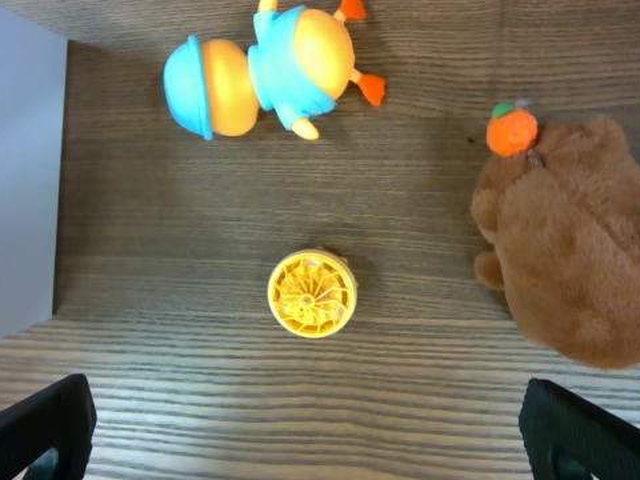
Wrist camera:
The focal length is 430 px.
Q: Estimate the yellow disc @ (312, 282)'s real width, not how big it looks in the image. I need it in cm. Reply in plain English.
A: The real-world width of the yellow disc @ (312, 282) is close to 5.1 centimetres.
Q: What's the depth to the yellow disc @ (312, 282) in cm? Reply in plain English.
A: The yellow disc @ (312, 282) appears at a camera distance of 24.7 centimetres.
